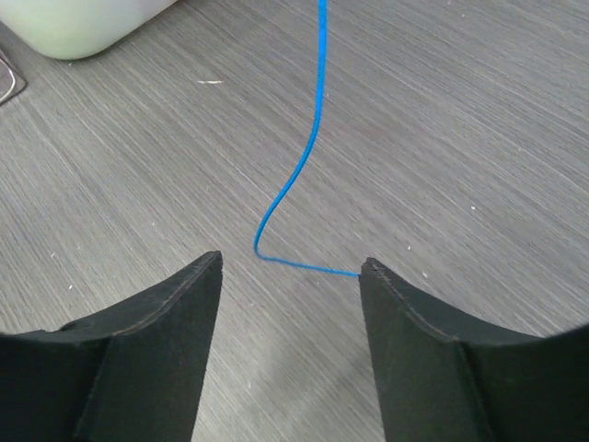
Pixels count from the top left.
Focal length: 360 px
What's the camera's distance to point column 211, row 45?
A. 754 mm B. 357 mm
B. 357 mm
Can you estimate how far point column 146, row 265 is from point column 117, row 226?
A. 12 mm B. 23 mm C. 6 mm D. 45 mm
D. 45 mm
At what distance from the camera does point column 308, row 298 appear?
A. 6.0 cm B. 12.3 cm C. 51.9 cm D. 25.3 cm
D. 25.3 cm
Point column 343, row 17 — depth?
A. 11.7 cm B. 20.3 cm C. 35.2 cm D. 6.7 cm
C. 35.2 cm
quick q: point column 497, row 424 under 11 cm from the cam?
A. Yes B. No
A. Yes
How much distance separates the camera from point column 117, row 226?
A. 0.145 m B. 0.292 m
B. 0.292 m
